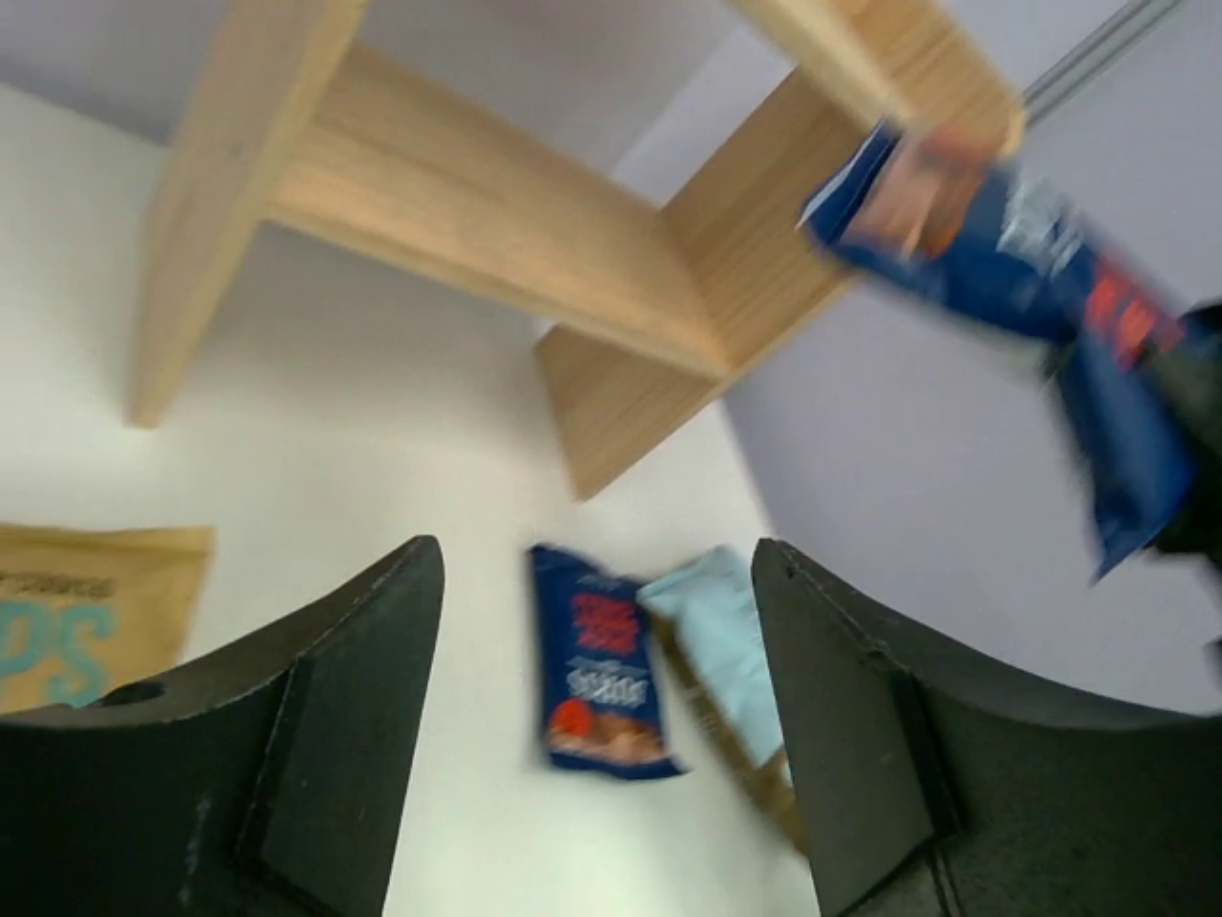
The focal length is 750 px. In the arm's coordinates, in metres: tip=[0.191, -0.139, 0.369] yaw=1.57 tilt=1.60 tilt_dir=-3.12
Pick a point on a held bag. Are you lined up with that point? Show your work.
Held bag: pixel (1032, 251)
Going straight down, the gripper lands at: (149, 899)
Gap right in the picture ≈ 0.114 m
Gap up in the picture ≈ 0.130 m
Picture right, in the arm's axes = (cos(yaw), sin(yaw)) = (cos(1.57), sin(1.57)) = (0.001, 1.000)
Picture up, in the arm's axes = (-sin(yaw), cos(yaw)) = (-1.000, 0.001)
Move = gap right × picture right + gap up × picture up = 0.114 × (0.001, 1.000) + 0.130 × (-1.000, 0.001) = (-0.130, 0.114) m
New position = tip + move = (0.191, -0.139) + (-0.130, 0.114) = (0.061, -0.025) m
Distance to move = √((-0.130)² + 0.114²) = 0.173 m
Lined up (within 0.02 m)? 0.173 ≥ 0.02, so no
